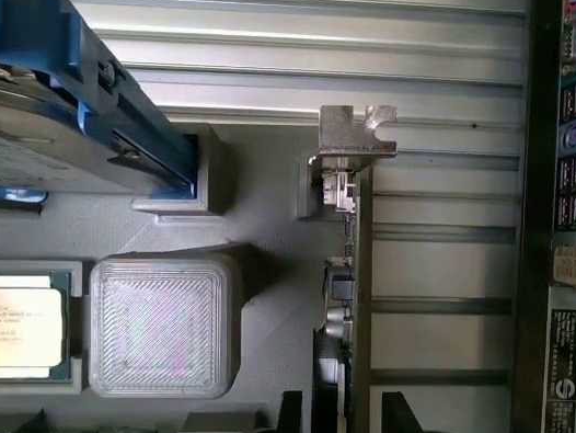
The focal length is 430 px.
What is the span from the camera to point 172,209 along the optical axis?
0.619ft

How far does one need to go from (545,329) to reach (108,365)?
0.210m

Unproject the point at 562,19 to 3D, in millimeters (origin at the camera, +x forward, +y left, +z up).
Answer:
(213, -138, 99)

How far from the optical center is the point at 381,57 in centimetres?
23.2

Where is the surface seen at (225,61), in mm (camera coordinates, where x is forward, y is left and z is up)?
(234, 33, 82)

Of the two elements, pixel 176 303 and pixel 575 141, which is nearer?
pixel 176 303

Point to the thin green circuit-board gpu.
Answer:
[363,298]

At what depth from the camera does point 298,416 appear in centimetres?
11.7

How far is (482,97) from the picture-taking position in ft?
0.756

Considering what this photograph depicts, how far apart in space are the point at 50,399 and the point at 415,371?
0.618 ft

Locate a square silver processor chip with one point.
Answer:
(16, 320)

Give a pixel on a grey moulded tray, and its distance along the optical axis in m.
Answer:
[265, 320], 0.219 m

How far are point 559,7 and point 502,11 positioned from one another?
2.8 cm

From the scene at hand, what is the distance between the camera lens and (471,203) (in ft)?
0.748

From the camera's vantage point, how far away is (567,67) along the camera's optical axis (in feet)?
0.669

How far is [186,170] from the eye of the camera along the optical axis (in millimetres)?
177

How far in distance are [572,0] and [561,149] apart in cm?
7.2

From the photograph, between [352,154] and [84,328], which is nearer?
[352,154]

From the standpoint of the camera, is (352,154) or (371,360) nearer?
(352,154)

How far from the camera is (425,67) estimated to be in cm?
23.2
